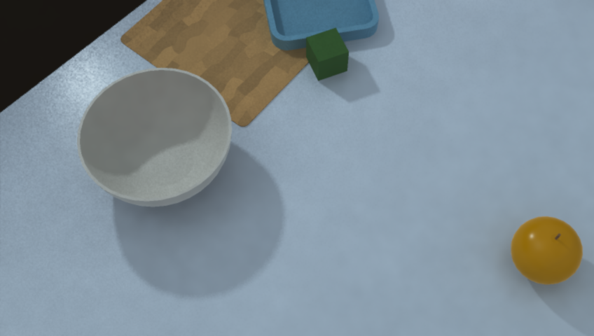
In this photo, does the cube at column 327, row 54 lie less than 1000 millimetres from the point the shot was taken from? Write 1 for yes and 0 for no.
1
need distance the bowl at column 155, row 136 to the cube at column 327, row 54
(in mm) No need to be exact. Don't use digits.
Two hundred nineteen millimetres
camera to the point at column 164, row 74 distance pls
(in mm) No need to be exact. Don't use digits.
Seven hundred sixty-four millimetres
